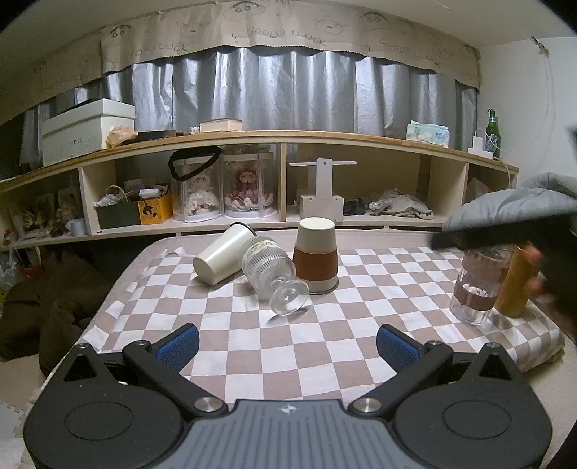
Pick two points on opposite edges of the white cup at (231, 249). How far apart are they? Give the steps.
Real span ≈ 12.3 cm
Edge pixels: (200, 279), (253, 230)
Apparent span = √((253 - 200)² + (279 - 230)²) = 72 px
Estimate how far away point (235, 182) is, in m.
0.881
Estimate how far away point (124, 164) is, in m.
0.919
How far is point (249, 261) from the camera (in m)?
0.401
